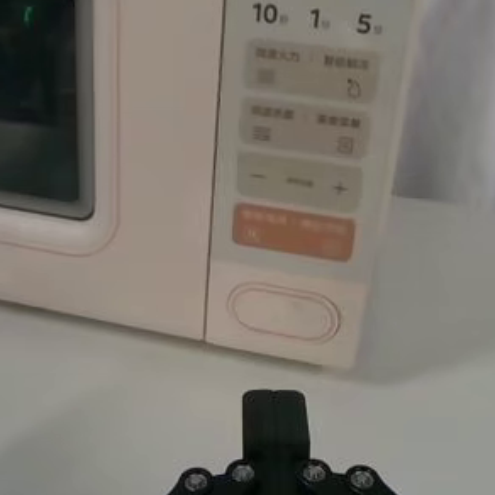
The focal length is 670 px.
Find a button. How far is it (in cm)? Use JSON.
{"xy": [268, 309], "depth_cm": 34.1}
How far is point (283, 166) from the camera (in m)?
0.31
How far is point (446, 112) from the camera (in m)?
0.65
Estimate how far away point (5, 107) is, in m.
0.34
